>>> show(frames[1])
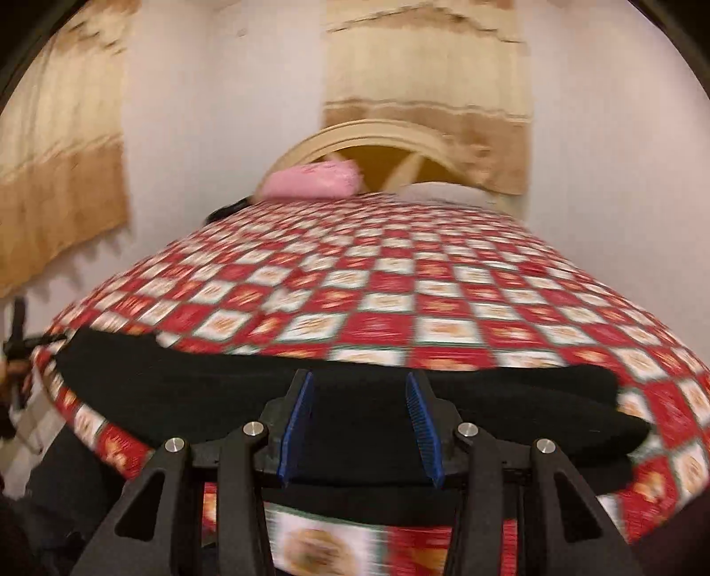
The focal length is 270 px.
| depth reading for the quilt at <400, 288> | 20in. |
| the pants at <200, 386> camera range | 11in. |
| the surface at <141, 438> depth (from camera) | 8in. |
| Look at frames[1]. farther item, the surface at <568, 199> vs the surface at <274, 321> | The surface at <568, 199>. |
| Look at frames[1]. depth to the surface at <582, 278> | 23in. |
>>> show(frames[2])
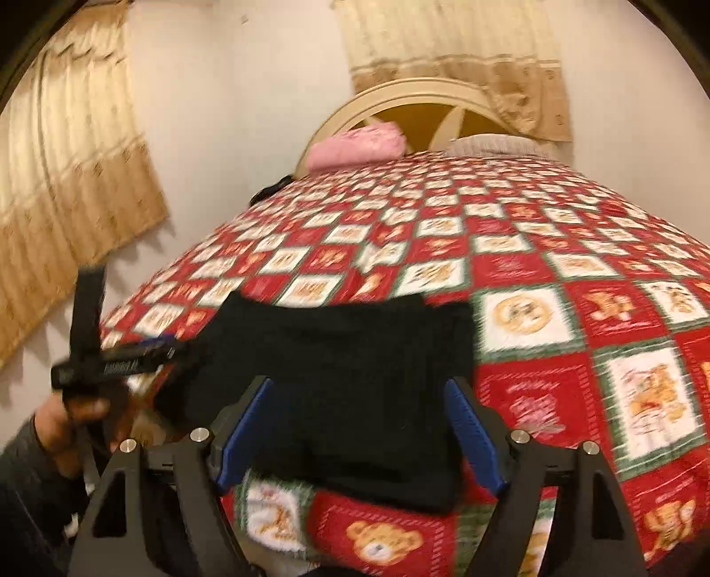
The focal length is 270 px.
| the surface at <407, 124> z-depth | 58in. |
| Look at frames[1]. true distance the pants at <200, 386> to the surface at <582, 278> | 35in. |
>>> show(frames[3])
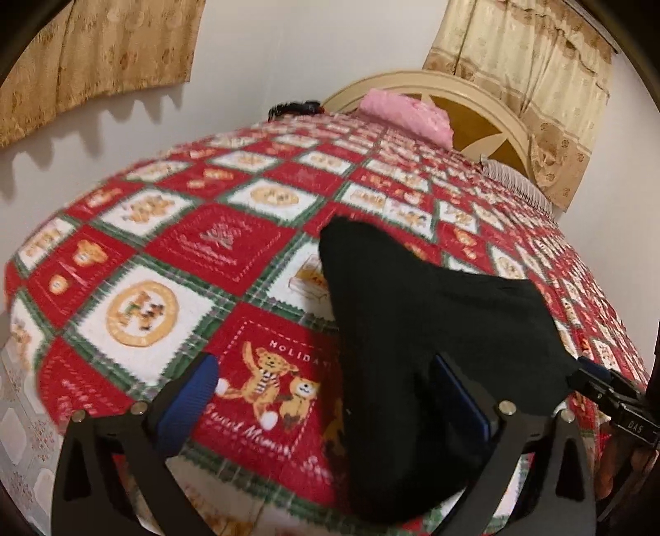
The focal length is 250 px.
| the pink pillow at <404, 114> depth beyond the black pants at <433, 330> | 38in. |
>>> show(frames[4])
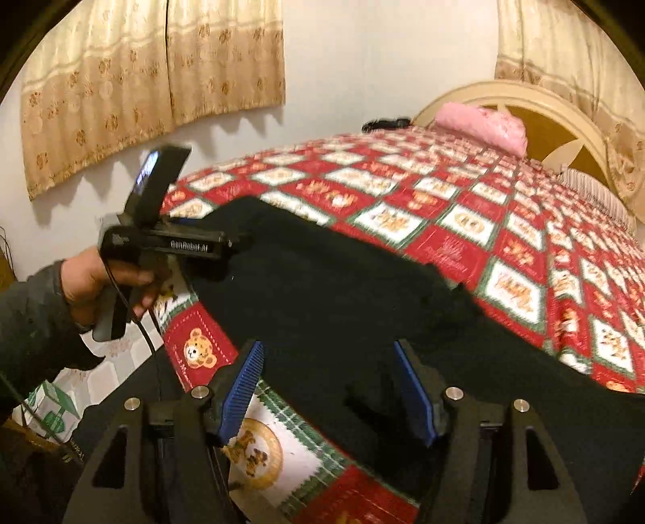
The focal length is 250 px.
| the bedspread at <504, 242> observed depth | 11in. |
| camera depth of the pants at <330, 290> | 8in. |
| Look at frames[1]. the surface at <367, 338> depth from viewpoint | 13in. |
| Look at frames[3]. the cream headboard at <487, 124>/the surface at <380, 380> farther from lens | The cream headboard at <487, 124>. |
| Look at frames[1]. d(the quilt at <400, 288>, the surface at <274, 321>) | 9in. |
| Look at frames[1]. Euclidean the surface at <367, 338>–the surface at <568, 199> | 82in. |
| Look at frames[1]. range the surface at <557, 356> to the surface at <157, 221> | 87in. |
